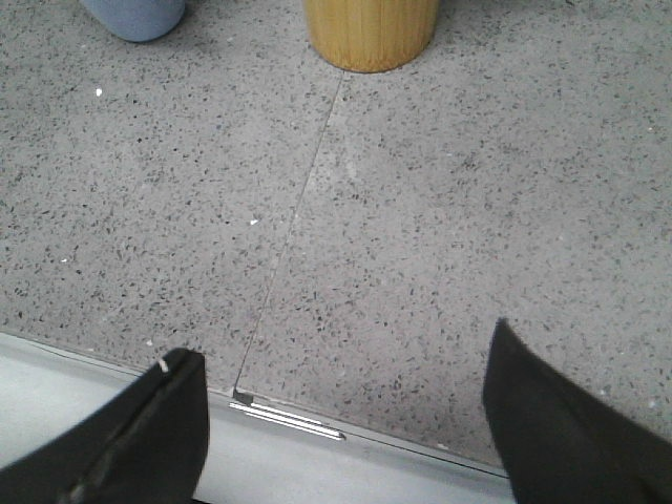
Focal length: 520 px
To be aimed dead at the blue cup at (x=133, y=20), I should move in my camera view up.
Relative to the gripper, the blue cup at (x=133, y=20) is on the left.
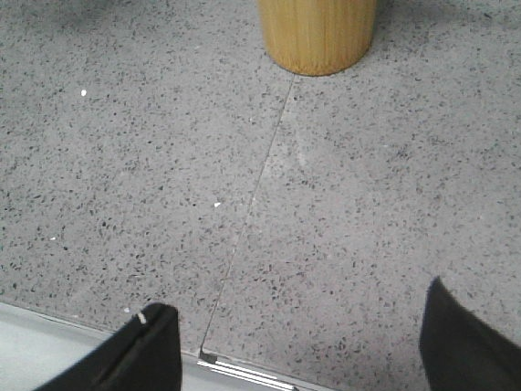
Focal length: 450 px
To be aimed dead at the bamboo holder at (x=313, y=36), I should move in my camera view up.
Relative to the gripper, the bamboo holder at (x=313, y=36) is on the right.
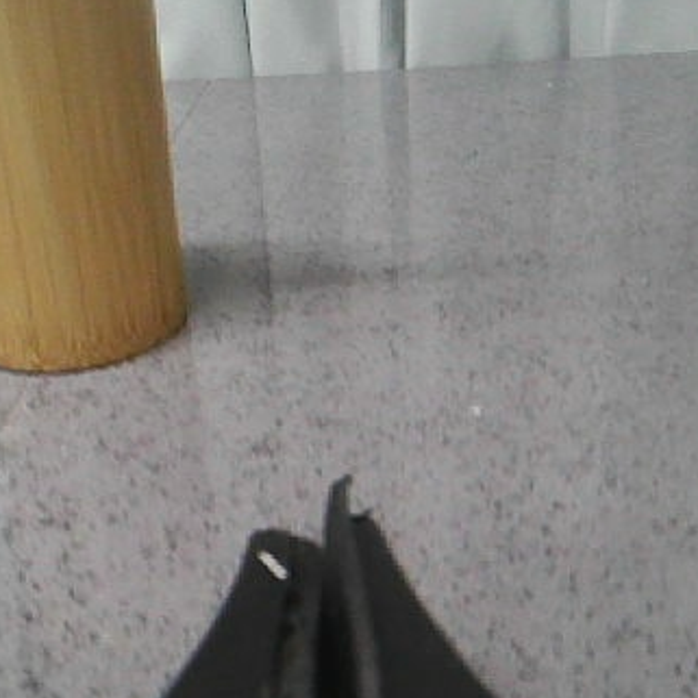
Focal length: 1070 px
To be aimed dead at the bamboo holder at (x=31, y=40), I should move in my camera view up.
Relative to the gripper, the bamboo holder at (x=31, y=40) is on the left.
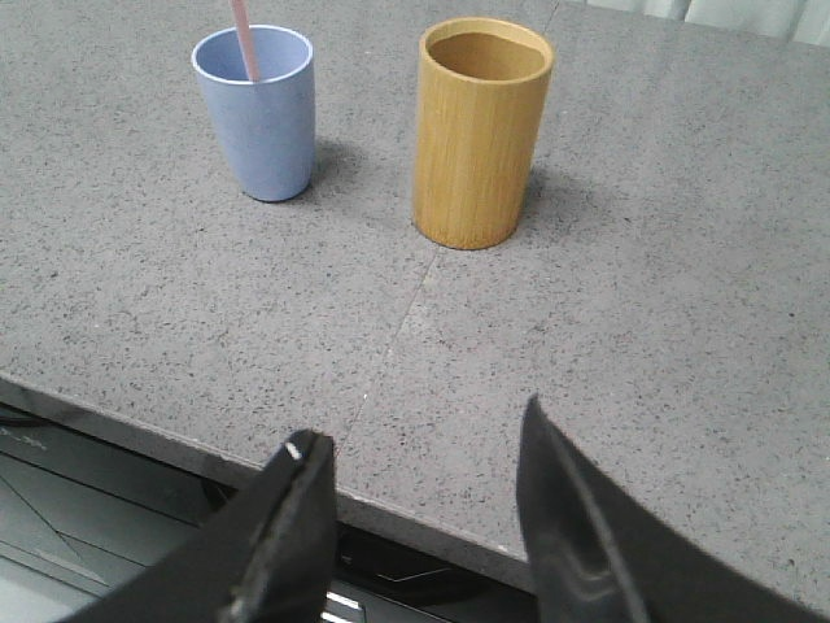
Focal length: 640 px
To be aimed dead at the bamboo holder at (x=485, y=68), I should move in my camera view up.
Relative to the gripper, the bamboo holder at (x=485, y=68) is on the right.
